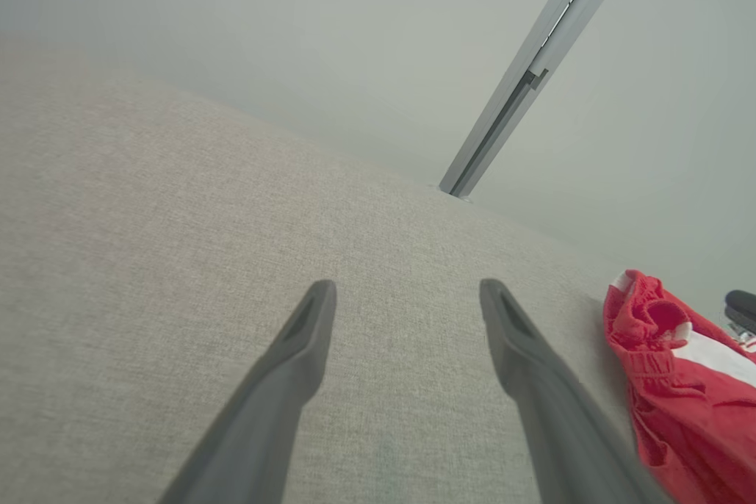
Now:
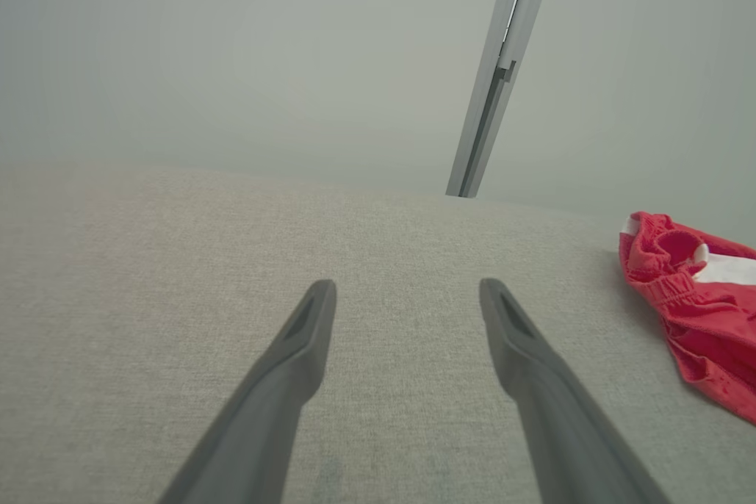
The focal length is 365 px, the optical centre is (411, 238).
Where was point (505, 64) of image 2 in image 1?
[537, 70]
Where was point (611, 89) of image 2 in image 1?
[629, 126]
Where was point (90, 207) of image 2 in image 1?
[36, 106]
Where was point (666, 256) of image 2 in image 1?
[653, 327]
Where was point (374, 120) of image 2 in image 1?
[386, 86]
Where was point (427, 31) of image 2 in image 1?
[468, 9]
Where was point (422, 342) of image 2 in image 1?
[392, 370]
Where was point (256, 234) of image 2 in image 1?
[230, 190]
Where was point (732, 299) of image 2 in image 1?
[702, 387]
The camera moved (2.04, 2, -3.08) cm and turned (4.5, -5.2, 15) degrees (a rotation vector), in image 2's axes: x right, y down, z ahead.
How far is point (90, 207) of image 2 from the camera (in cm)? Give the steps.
Match in image 1: (36, 106)
Lens distortion: too large to triangulate
Depth by eye ≈ 28.1 cm
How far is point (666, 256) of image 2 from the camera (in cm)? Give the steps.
Match in image 1: (653, 327)
Lens distortion: small
Without the rotation = (653, 327) rotated by (-4.5, 5.2, -15) degrees = (729, 288)
Disparity in x = 729 − 666 = 63 px
Pixels from centre = 729 − 411 = 318 px
Depth = (focal length × move right − pixels from centre × move ahead) ÷ disparity = (365 × 2.04 − 318 × (-3.08)) ÷ 63 = (744.6 − (-979.44)) ÷ 63 = 1724.04 ÷ 63 = 27.4 cm
